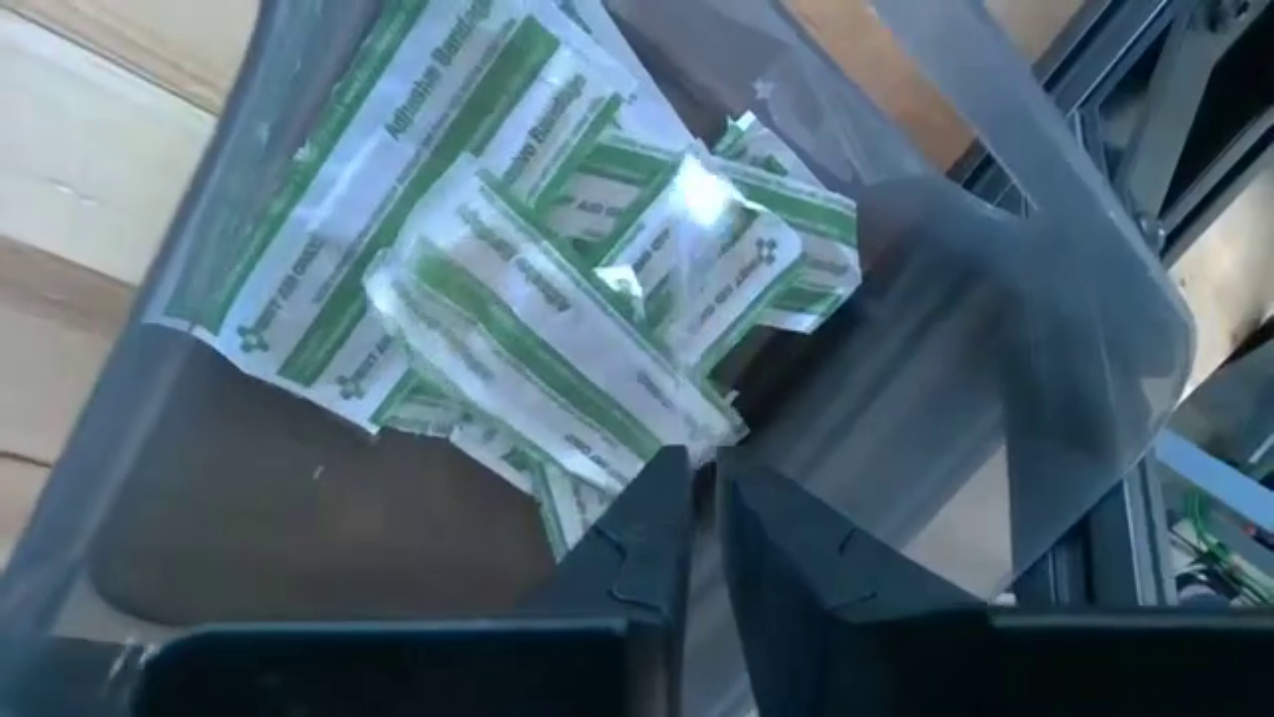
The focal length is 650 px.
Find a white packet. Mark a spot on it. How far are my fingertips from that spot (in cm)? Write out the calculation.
Where the fingertips would meet: at (714, 467), depth ≈ 10.9 cm
White packet: at (514, 325), depth ≈ 13.1 cm
Ahead = object depth - fingertip depth = 13.1 - 10.9 = 2.2 cm
Right of the fingertips ≈ -3.8 cm
Down from the fingertips ≈ -2.5 cm
Total distance = √(ahead² + right² + down²) = √(2.2² + (-3.8)² + (-2.5)²) = 5.1 cm
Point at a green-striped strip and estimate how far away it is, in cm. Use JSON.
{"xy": [528, 50], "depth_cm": 11.8}
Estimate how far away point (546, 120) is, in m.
0.123
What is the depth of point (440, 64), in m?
0.118
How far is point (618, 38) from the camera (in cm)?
12.3
